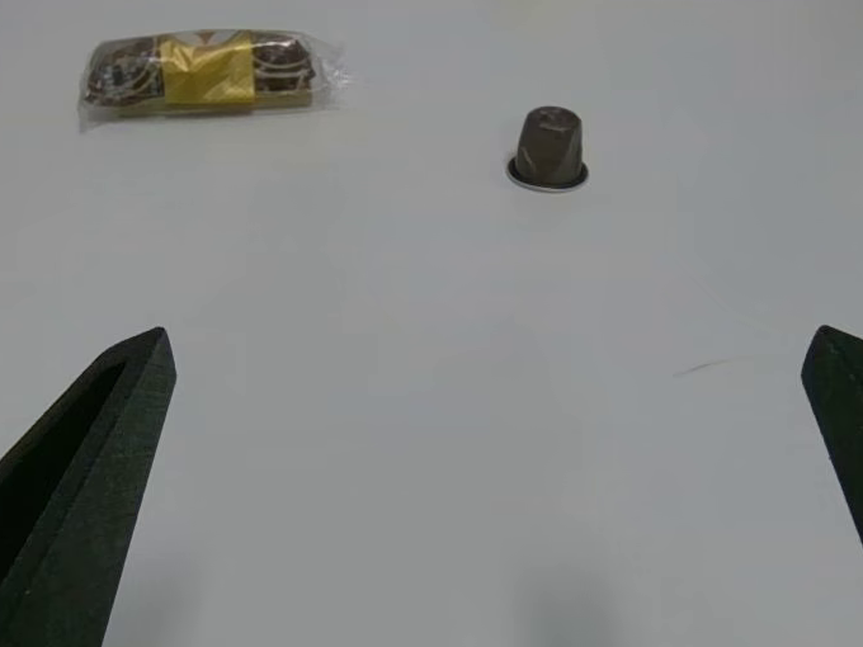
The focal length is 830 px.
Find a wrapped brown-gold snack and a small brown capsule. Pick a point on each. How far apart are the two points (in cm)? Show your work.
Wrapped brown-gold snack: at (210, 69), depth ≈ 38.2 cm
Small brown capsule: at (548, 150), depth ≈ 34.3 cm
Gap in the image plane ≈ 15.9 cm
Depth gap = 38.2 − 34.3 = 3.9 cm
Straight-line distance = √(gap in the image plane² + depth gap²) = √(15.9² + 3.9²) = 16.4 cm
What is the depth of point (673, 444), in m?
0.25
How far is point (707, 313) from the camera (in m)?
0.29
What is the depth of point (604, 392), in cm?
26.5
